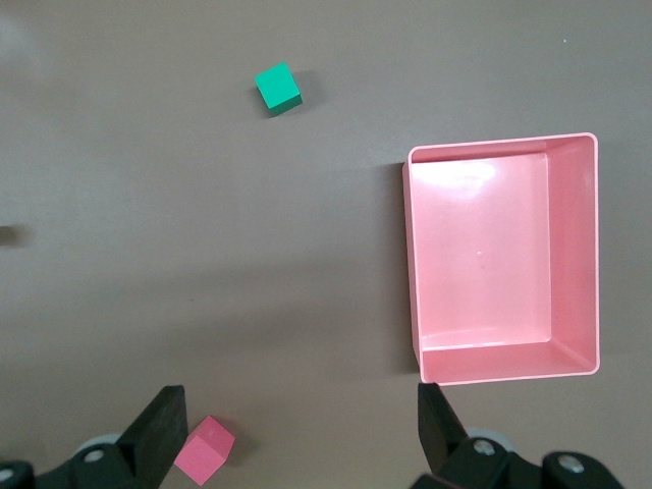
Using depth, how far is the bin at x=489, y=255 from the surface at x=136, y=77? Tell me briefly. Answer: Just about 23.9 inches.
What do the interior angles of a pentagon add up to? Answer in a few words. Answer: 540 degrees
camera to the surface at x=369, y=58 distance pls
Answer in a sentence. Answer: That's 23.1 inches.
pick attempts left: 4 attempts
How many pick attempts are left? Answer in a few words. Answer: 4 attempts
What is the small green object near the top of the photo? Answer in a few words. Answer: A small cube
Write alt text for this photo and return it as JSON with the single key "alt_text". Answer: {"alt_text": "A pink bin, a green cube and a pink cube on a grey surface, with black gripper fingers at the bottom edge."}
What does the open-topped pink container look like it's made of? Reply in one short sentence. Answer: It looks like it's made of shiny plastic.
